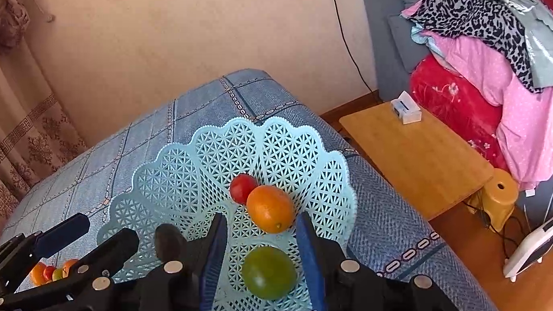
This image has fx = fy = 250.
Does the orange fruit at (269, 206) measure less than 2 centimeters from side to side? No
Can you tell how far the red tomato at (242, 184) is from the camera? 22.6 centimeters
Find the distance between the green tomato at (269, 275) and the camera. 13.4 centimeters
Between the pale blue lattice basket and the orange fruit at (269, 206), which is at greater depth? The pale blue lattice basket
